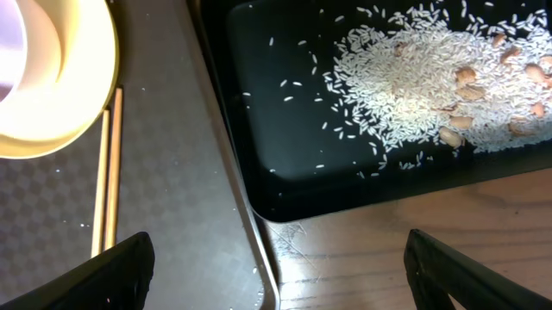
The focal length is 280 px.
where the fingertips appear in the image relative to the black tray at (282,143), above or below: below
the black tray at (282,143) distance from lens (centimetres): 24.2
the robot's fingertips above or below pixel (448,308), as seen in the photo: above
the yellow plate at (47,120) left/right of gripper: left
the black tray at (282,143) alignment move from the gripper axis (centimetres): right 0.7, then down 2.1
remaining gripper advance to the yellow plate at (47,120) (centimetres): 16.5
